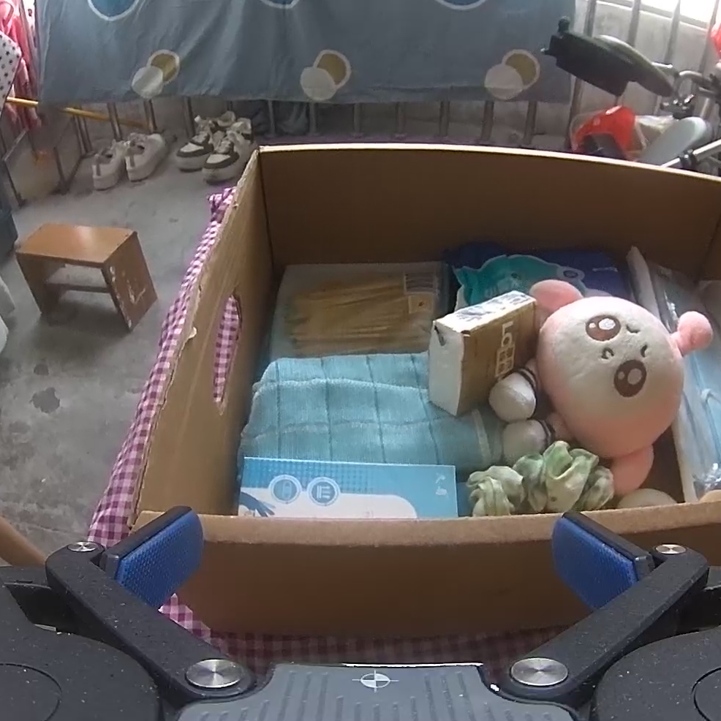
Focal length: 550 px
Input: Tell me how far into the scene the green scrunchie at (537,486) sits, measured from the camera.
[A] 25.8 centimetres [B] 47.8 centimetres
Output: [A] 25.8 centimetres
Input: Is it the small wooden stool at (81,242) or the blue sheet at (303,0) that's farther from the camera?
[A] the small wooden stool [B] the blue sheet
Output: [B] the blue sheet
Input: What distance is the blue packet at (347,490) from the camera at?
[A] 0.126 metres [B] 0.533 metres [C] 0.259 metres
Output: [C] 0.259 metres
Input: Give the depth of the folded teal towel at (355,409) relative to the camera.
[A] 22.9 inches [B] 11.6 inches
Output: [B] 11.6 inches
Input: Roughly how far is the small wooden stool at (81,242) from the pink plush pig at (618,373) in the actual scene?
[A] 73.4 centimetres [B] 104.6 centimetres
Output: [B] 104.6 centimetres
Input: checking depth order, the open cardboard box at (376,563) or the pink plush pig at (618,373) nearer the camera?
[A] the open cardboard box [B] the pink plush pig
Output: [A] the open cardboard box
